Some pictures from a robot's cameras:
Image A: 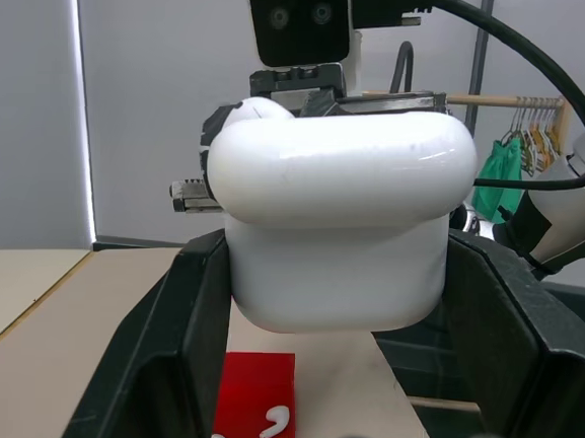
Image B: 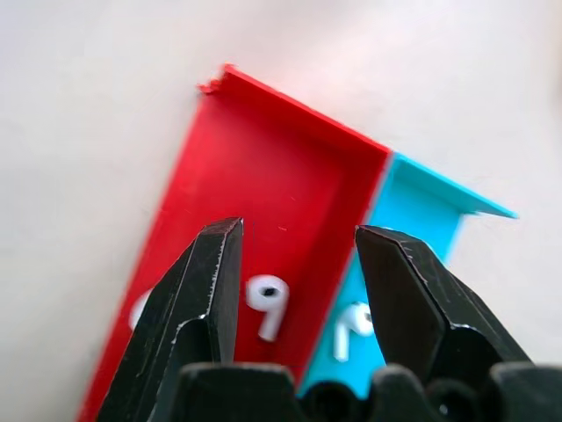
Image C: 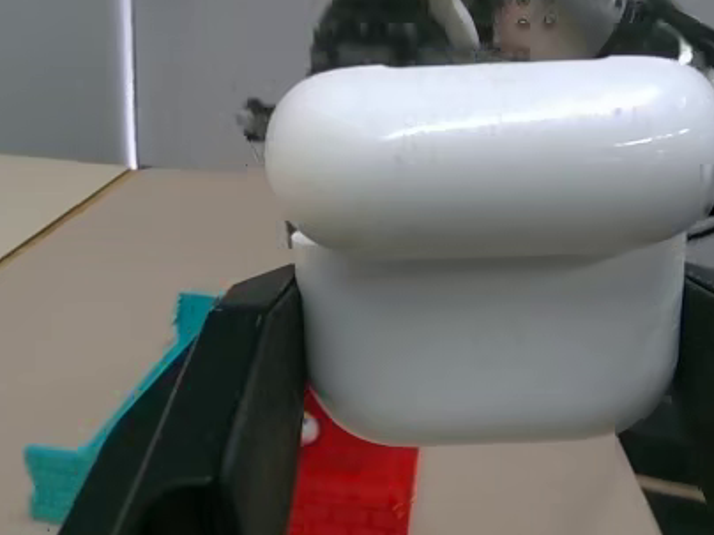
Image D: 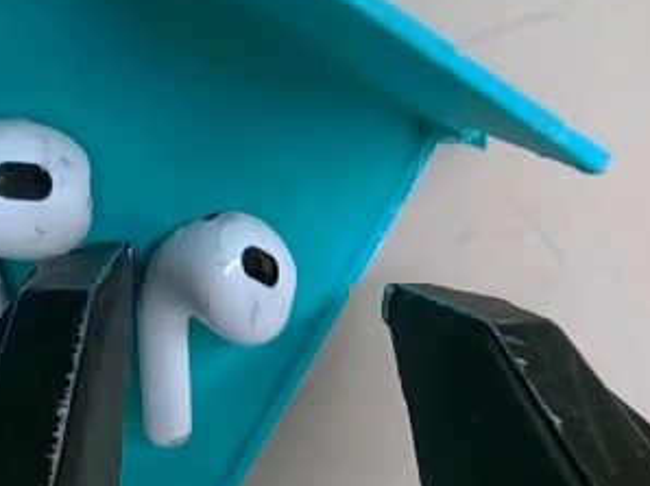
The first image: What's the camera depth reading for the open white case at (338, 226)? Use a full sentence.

From where the picture was taken, the open white case at (338, 226) is about 7.8 centimeters away.

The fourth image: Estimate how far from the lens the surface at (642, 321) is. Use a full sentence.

Relative to the camera, the surface at (642, 321) sits at a depth of 14.6 centimeters.

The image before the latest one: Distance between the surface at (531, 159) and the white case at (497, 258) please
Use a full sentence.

As the crow flies, the surface at (531, 159) to the white case at (497, 258) is 1.6 centimeters.

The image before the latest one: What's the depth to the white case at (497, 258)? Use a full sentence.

The white case at (497, 258) sits 8.4 centimeters from the camera.

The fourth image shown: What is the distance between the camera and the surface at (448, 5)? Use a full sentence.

The scene depth at the surface at (448, 5) is 11.8 centimeters.

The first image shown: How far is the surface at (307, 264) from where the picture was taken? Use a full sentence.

The camera is separated from the surface at (307, 264) by 8.7 centimeters.

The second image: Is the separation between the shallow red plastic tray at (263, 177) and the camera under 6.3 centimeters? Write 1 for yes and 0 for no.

0

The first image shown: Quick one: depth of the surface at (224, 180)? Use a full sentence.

From the lens, the surface at (224, 180) is about 7.5 centimeters away.

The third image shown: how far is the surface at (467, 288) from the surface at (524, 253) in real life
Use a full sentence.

The surface at (467, 288) lies at a distance from the surface at (524, 253) of about 0.9 centimeters.

